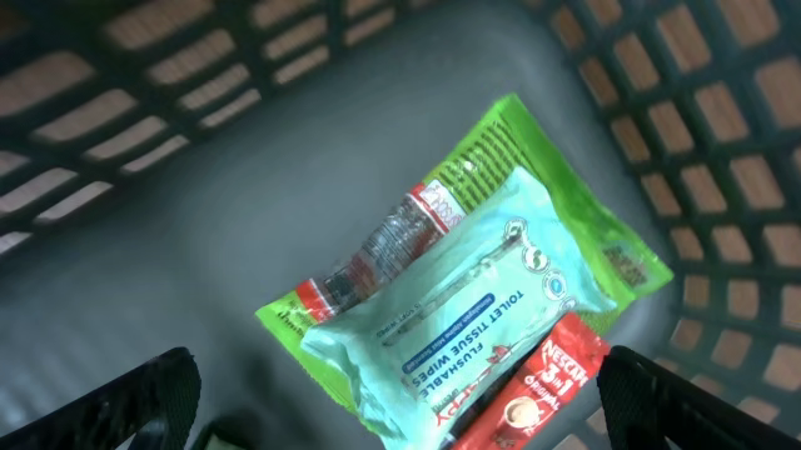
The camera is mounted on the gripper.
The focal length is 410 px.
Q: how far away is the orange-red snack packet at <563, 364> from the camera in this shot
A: 19.8 cm
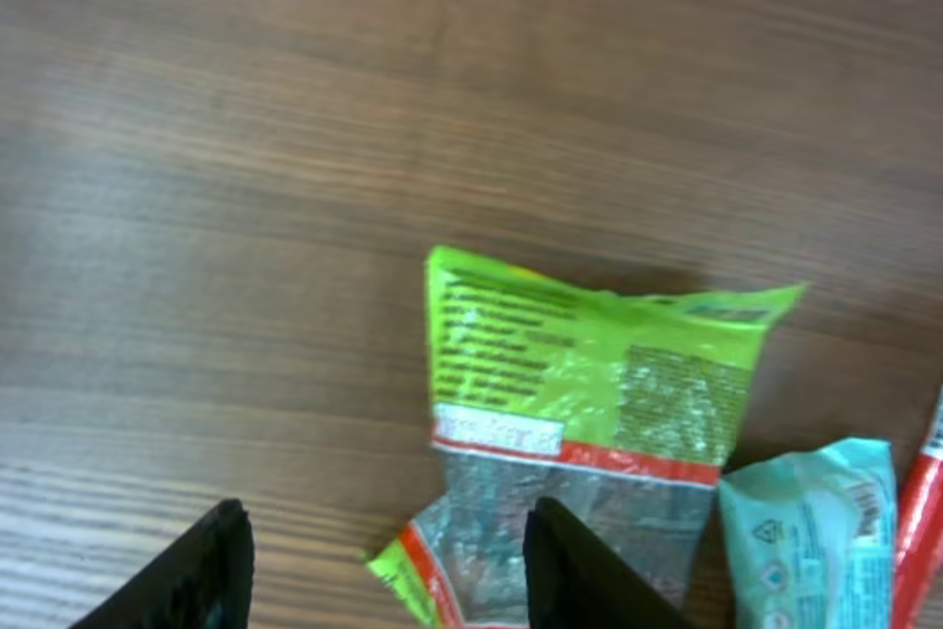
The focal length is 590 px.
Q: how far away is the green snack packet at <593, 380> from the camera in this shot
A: 20.9 cm
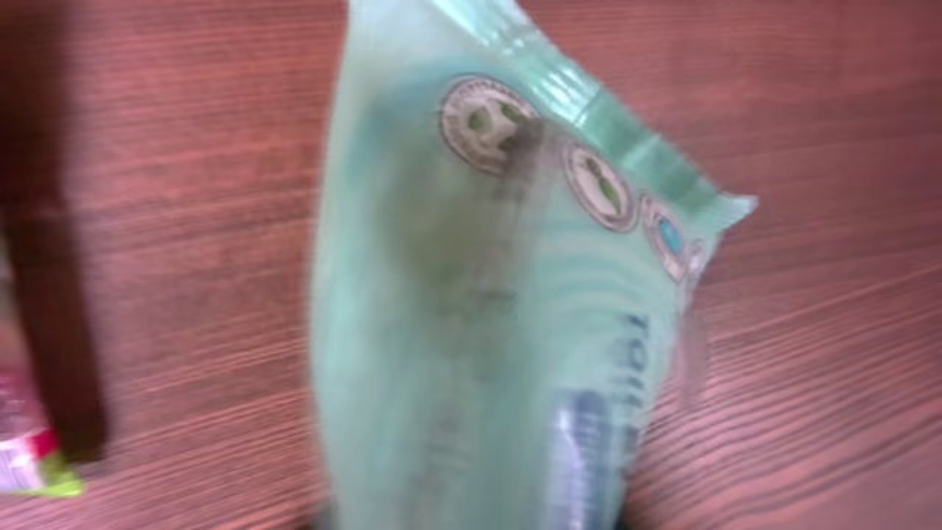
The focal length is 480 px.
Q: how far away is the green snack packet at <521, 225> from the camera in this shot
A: 19.7 cm
